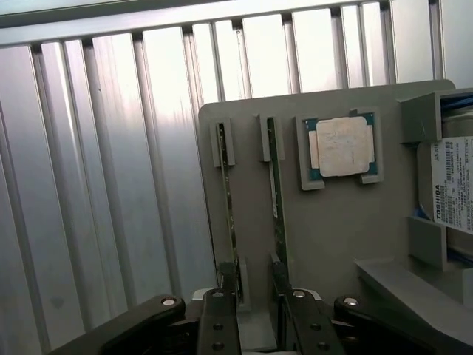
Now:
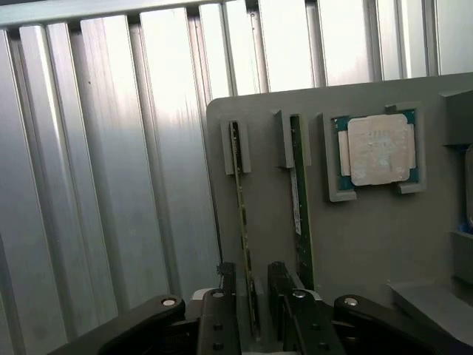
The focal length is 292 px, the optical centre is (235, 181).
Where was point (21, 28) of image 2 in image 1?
[42, 44]
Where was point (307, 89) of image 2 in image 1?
[282, 96]
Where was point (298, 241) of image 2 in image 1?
[276, 223]
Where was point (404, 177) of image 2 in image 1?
[364, 170]
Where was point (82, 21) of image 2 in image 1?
[94, 38]
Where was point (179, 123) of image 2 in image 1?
[176, 123]
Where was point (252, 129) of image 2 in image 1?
[236, 129]
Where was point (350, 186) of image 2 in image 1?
[319, 177]
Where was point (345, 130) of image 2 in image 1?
[314, 130]
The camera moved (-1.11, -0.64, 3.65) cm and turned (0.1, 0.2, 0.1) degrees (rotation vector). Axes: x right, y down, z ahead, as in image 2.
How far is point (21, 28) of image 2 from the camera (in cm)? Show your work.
In image 1: (42, 44)
Lens distortion: small
Corrected for the turn = (42, 44) rotated by (-0.1, -0.2, -0.1) degrees = (40, 45)
Disparity in x = 40 - 21 = 19 px
Pixels from centre = 40 - 235 = -195 px
Depth = (focal length * move right - pixels from centre * move ahead) / disparity = (292 * (-1.11) - (-195) * 3.65) / 19 = (-324.12 - (-711.75)) / 19 = 387.63 / 19 = 20.4 cm
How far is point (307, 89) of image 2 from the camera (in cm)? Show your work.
In image 1: (282, 96)
Lens distortion: small
Corrected for the turn = (282, 96) rotated by (-0.1, -0.2, -0.1) degrees = (281, 97)
Disparity in x = 281 - 307 = -26 px
Pixels from centre = 281 - 235 = 46 px
Depth = (focal length * move right - pixels from centre * move ahead) / disparity = (292 * (-1.11) - 46 * 3.65) / (-26) = (-324.12 - 167.9) / (-26) = -492.02 / (-26) = 18.9 cm
